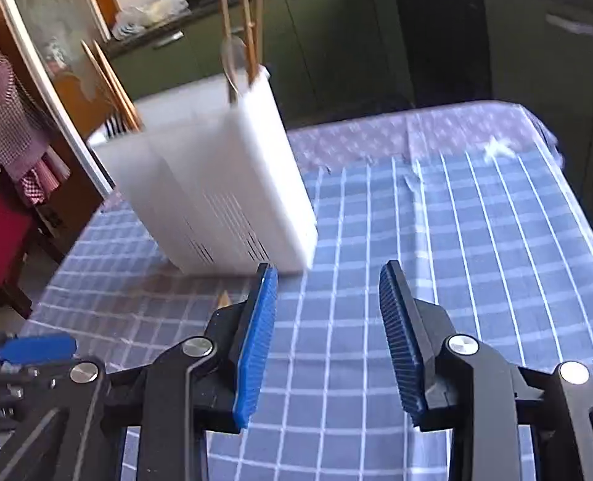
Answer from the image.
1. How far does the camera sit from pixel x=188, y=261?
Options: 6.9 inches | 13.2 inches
13.2 inches
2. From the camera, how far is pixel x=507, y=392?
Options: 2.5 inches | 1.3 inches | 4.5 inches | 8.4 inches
2.5 inches
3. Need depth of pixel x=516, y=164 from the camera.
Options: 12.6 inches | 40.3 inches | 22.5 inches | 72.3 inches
12.6 inches
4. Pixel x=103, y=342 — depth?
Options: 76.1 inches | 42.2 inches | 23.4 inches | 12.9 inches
12.9 inches
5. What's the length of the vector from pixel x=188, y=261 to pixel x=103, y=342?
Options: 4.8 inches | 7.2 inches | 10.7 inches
4.8 inches
